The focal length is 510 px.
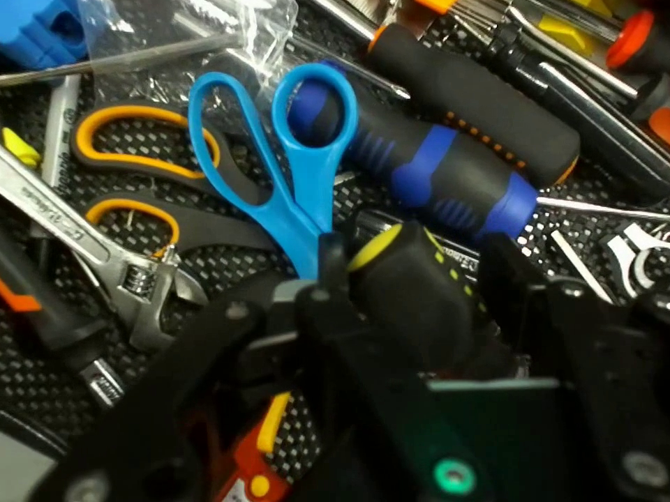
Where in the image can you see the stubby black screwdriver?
[414,299]

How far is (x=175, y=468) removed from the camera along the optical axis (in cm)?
7.6

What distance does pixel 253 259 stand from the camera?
0.301 metres

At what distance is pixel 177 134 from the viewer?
0.304m

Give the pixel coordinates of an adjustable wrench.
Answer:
[33, 196]

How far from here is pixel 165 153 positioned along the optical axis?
0.996 ft
